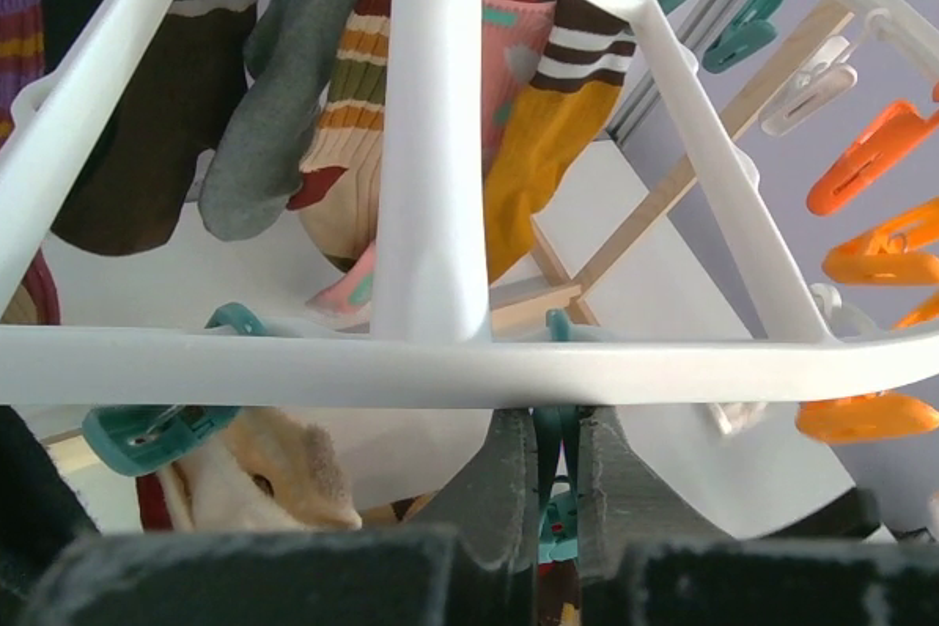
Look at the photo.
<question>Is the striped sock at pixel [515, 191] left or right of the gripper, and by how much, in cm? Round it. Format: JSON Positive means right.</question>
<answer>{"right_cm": -4}</answer>
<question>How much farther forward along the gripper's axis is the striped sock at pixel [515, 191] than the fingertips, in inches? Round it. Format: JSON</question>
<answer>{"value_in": 12}</answer>
